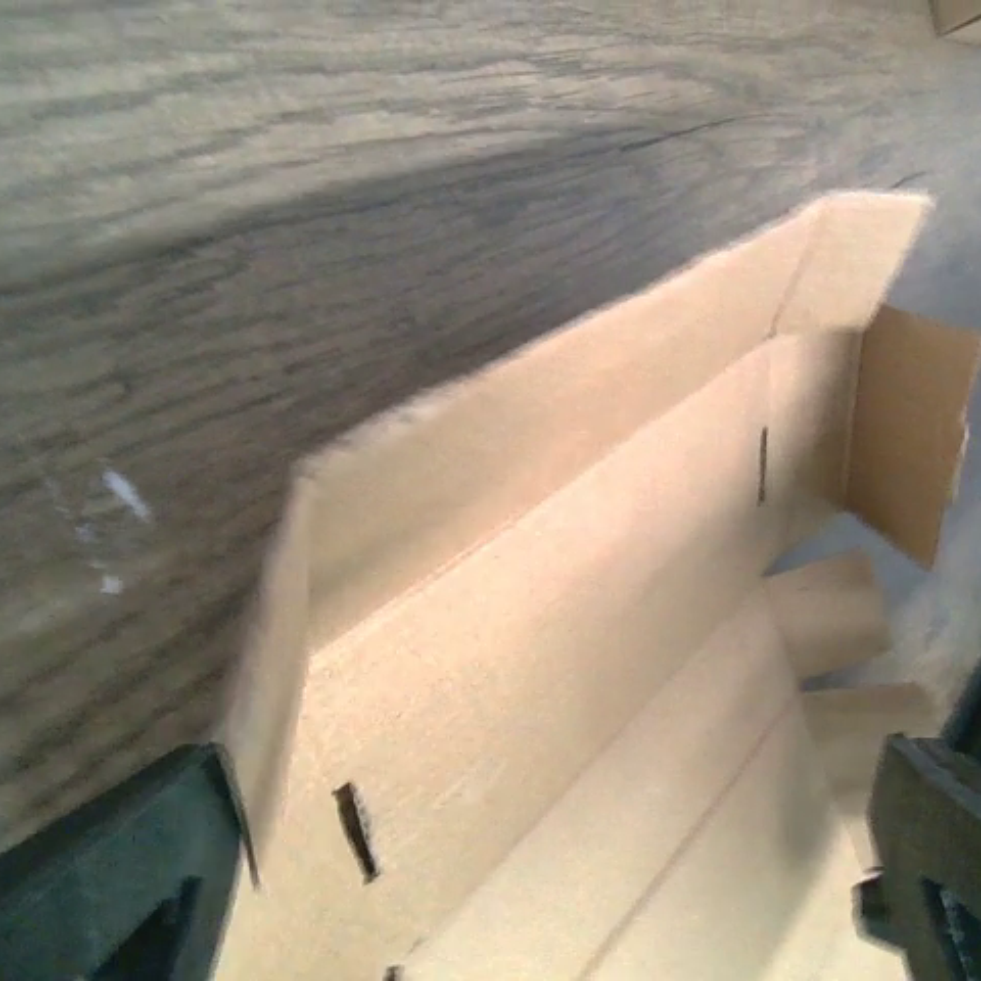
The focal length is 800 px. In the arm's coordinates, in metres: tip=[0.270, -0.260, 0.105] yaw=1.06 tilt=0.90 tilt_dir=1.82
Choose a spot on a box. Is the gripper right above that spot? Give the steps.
Box: pixel (505, 563)
Going straight down, the gripper lands at: (244, 714)
Gap right in the image ~ 0.063 m
Gap up in the image ~ 0.033 m
Image right, in the arm's axes = (cos(yaw), sin(yaw)) = (cos(1.06), sin(1.06)) = (0.489, 0.872)
Image up, in the arm's axes = (-sin(yaw), cos(yaw)) = (-0.872, 0.489)
Move = gap right * image right + gap up * image up = 0.063 * (0.489, 0.872) + 0.033 * (-0.872, 0.489) = (0.002, 0.071) m
New position = tip + move = (0.270, -0.260) + (0.002, 0.071) = (0.272, -0.189) m
Distance to move = sqrt(0.002**2 + 0.071**2) = 0.071 m
Lined up (within 0.02 m)? 0.071 >= 0.02, so no
